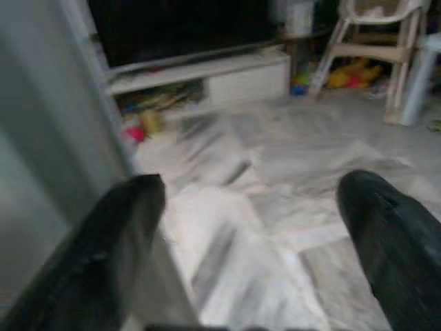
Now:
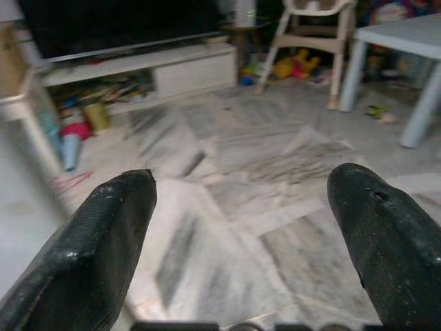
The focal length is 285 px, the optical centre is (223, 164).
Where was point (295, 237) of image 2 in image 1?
[337, 258]
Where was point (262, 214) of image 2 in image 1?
[303, 230]
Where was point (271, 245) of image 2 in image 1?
[310, 263]
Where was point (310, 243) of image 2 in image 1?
[353, 267]
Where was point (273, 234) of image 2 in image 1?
[314, 252]
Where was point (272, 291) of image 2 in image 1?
[307, 312]
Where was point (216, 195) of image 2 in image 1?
[258, 206]
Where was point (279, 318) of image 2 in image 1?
out of view
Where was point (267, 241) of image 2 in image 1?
[306, 259]
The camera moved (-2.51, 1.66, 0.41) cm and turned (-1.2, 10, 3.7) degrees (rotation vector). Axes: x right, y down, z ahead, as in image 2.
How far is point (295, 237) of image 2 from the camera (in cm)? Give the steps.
Match in image 1: (337, 258)
Lens distortion: small
Corrected for the turn = (337, 258) rotated by (1.2, -10, -3.7) degrees = (287, 241)
Disparity in x = 287 − 295 = -8 px, too small to triangulate
Estimated depth ≈ 99.2 cm
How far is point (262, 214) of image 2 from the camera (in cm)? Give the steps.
Match in image 1: (303, 230)
Lens distortion: small
Corrected for the turn = (303, 230) rotated by (1.2, -10, -3.7) degrees = (255, 218)
Disparity in x = 255 − 262 = -7 px, too small to triangulate
Estimated depth ≈ 108.2 cm
